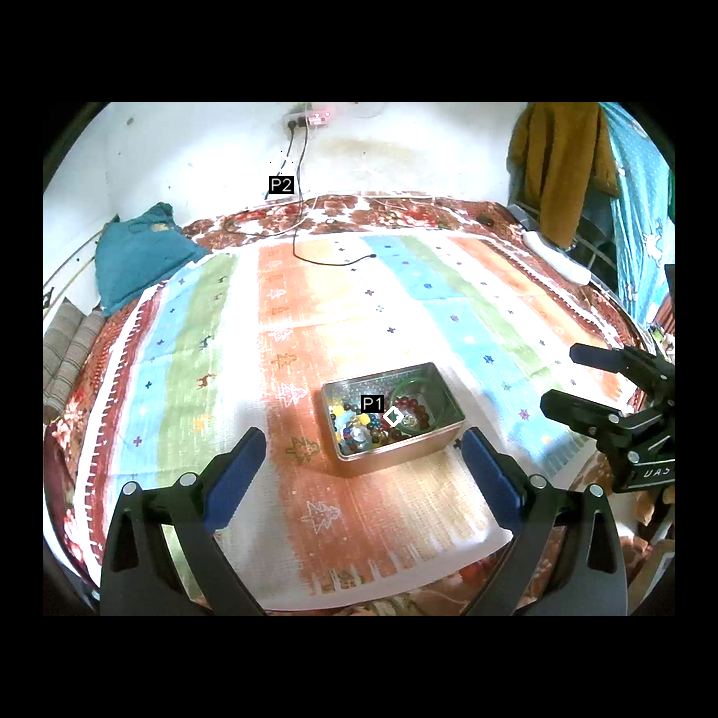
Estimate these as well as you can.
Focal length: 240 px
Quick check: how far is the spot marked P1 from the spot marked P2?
41.1 in.
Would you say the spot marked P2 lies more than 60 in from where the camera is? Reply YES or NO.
NO.
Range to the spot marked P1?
11.9 in.
